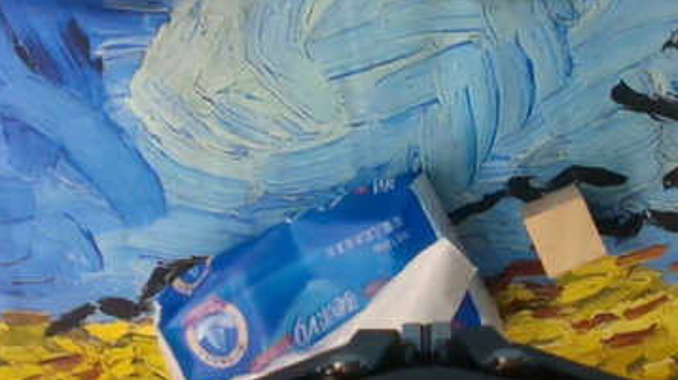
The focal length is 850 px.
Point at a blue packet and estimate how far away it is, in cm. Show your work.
Position in the image: (252, 312)
Opposite edges: (163, 348), (449, 223)
Apparent size = √((449 − 163)² + (348 − 223)²) = 312 px
True size ≈ 14.3 cm
Depth = focal length × true size / apparent size = 850 × 14.3 / 312 = 39.0 cm
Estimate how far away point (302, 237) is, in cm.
39.2
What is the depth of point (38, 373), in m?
0.435
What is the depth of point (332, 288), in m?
0.387
